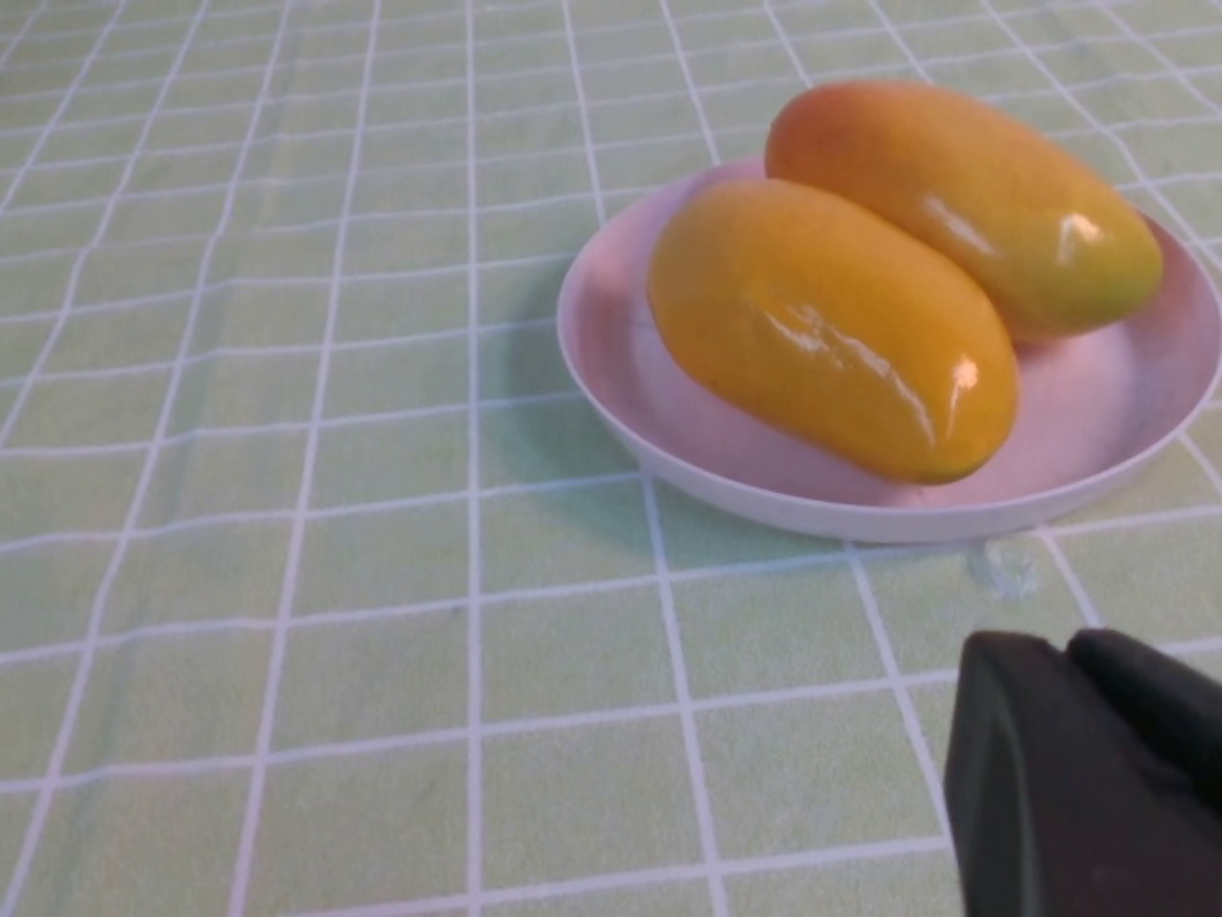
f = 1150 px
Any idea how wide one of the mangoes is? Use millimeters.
61 mm
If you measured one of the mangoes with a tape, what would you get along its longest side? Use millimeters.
109 mm
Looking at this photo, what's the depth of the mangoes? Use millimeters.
281 mm
